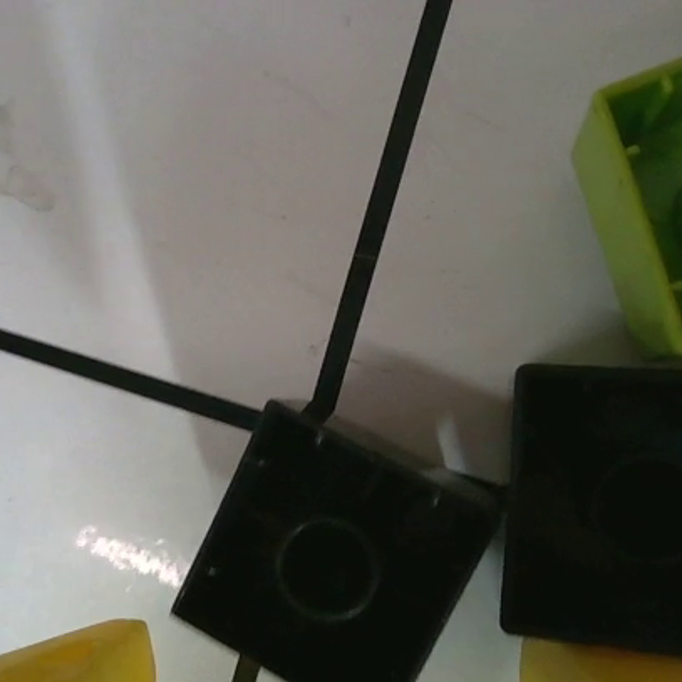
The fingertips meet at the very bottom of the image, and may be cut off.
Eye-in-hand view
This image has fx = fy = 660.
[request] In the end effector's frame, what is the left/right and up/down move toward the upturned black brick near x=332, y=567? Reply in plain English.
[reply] The move is 0.0 in to the left and 0.7 in up.
